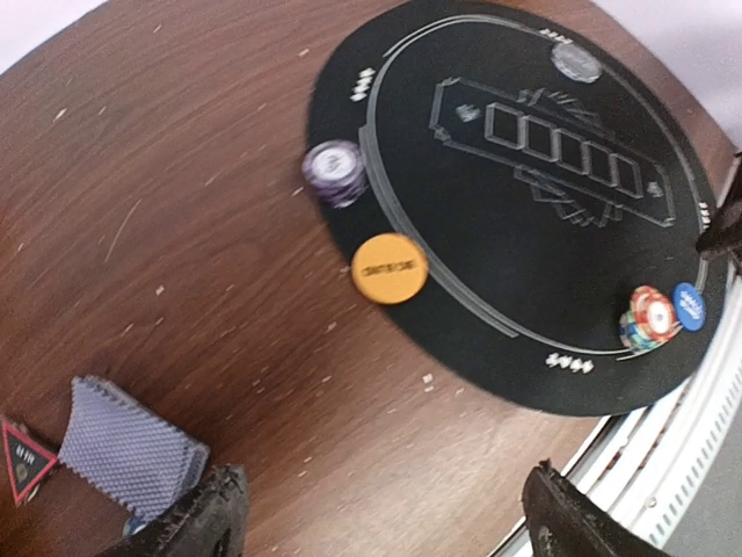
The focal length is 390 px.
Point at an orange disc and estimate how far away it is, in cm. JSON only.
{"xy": [390, 263], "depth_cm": 26.2}
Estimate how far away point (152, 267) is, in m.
0.243
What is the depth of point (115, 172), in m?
0.259
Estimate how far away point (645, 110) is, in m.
0.380
